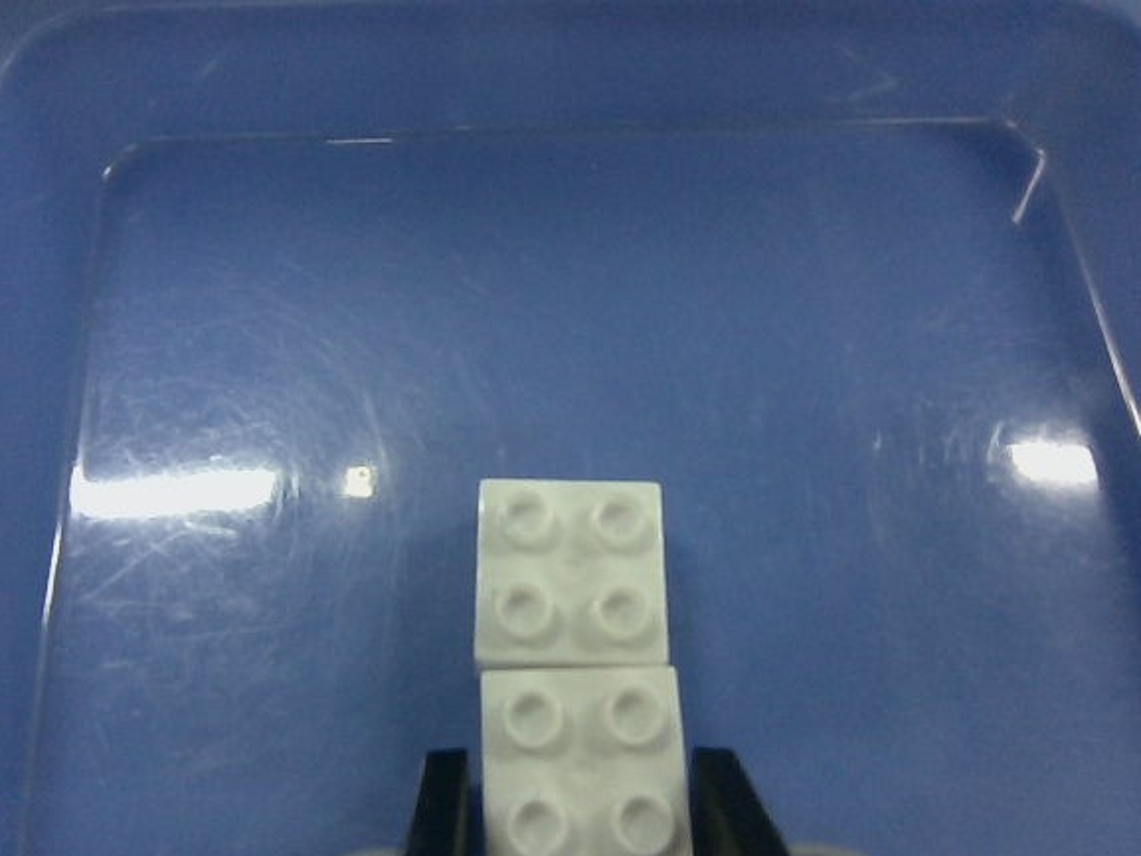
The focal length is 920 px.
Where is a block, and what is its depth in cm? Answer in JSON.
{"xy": [584, 785], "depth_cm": 14.1}
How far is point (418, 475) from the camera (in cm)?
18.2
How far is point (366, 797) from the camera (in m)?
0.160
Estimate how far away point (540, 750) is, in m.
0.143
